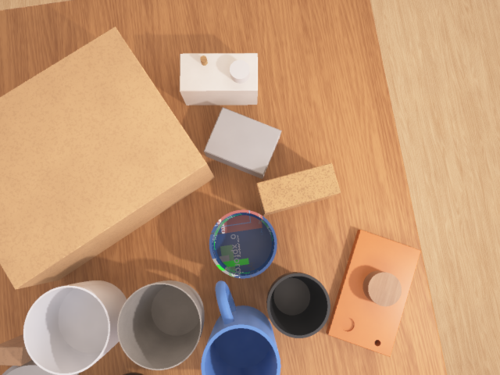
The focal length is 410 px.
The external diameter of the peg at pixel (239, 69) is 0.02 metres.
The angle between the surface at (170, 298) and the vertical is 90 deg.
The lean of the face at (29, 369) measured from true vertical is 88 deg.
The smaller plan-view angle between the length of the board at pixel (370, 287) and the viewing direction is 19 deg.
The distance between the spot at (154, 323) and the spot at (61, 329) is 0.10 metres.
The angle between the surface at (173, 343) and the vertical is 9 deg.
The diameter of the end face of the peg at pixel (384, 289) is 0.04 metres.
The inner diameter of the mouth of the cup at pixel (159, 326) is 0.08 metres.
